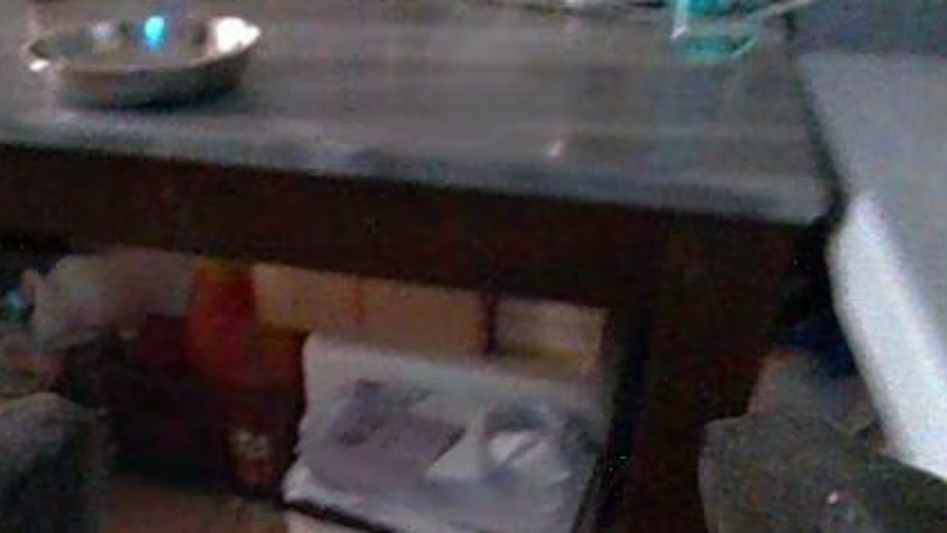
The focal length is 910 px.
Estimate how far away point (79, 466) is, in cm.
9.0
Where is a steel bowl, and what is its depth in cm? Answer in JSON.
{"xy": [149, 48], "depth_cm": 62.3}
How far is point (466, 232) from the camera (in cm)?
50.3
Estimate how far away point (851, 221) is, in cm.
42.5
